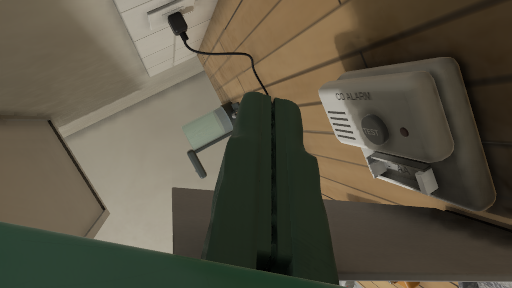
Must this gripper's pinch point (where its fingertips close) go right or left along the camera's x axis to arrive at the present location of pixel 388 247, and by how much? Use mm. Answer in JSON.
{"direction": "right", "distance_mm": 56}

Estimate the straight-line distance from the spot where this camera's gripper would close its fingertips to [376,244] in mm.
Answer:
85

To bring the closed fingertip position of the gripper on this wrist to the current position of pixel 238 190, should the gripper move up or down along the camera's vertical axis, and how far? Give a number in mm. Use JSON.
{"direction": "down", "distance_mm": 32}

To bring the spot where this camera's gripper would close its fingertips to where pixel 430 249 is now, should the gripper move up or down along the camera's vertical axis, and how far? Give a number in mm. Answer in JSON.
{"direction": "down", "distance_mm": 71}

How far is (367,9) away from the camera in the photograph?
246 mm

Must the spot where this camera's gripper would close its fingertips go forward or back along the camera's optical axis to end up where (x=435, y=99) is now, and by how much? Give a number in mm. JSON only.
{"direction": "forward", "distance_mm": 47}

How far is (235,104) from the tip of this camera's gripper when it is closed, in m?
0.68

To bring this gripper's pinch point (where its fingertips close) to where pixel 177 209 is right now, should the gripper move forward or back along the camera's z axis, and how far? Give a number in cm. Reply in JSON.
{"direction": "forward", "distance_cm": 2.0}

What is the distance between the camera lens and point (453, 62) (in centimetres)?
19.4

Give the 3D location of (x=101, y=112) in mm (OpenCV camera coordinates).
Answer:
(-639, -130, 1341)

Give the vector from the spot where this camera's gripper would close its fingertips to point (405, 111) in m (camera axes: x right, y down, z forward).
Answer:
(0.087, 0.001, 0.054)

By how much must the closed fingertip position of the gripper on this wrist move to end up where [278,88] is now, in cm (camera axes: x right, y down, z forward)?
(3.1, -6.5, 35.9)

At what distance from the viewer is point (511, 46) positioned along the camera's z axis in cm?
16.7

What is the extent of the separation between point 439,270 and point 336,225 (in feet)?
0.18

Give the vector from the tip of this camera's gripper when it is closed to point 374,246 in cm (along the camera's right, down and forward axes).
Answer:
(4.9, 6.7, 0.1)

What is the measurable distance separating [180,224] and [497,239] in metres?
0.18

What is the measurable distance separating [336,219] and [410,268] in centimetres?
6.6

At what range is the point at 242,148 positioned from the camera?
91 millimetres

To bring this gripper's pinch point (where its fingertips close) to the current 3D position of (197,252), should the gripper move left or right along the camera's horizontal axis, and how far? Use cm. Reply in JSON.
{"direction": "left", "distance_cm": 2.5}

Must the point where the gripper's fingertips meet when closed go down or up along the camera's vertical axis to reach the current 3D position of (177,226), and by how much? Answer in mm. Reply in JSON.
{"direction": "down", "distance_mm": 56}
